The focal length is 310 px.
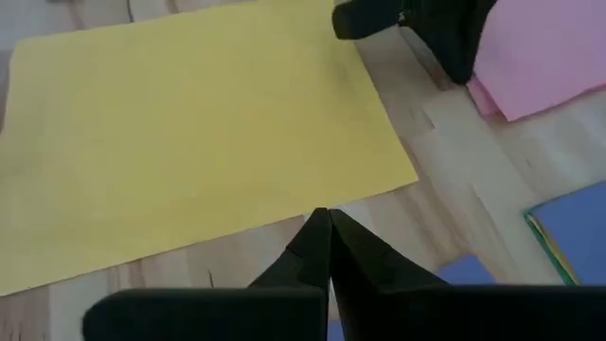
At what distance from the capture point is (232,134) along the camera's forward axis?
0.261 meters

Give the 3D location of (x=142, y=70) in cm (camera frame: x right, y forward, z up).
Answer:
(-14.9, 29.0, 9.6)

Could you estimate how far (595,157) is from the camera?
25.7 centimetres

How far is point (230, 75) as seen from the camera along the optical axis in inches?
11.34

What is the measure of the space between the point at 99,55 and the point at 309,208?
0.831 ft

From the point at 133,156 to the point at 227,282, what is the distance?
130 mm

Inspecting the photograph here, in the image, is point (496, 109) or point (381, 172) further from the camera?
point (496, 109)

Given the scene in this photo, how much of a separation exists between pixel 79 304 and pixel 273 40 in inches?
10.69

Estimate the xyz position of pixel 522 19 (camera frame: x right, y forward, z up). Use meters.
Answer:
(0.234, 0.322, 0.162)

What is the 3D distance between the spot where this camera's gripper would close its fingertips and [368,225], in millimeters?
130

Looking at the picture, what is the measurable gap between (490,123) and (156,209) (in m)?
0.288

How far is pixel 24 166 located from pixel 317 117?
24.3 centimetres

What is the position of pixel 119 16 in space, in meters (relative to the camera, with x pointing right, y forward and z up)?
(-0.190, 0.320, 0.164)

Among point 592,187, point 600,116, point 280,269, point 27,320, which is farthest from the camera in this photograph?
point 600,116

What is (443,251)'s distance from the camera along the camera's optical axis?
22.4cm

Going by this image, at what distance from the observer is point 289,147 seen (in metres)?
0.257

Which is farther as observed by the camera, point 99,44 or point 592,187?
point 99,44

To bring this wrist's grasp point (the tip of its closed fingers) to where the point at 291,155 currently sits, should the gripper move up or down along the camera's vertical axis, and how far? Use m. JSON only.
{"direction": "up", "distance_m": 0.032}

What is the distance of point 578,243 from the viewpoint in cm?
22.7

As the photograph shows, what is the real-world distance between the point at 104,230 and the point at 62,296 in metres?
0.048

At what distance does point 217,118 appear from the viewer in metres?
0.268

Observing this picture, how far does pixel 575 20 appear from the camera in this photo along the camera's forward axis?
0.322m

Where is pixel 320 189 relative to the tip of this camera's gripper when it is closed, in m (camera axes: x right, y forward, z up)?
(0.005, 0.133, 0.005)

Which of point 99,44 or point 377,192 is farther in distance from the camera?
point 99,44

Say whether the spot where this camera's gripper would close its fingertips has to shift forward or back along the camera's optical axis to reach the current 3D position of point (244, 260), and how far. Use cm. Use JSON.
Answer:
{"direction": "forward", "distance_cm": 11.0}

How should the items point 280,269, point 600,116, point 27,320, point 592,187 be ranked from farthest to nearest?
point 600,116 → point 592,187 → point 27,320 → point 280,269

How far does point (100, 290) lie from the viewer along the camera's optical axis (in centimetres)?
20.9
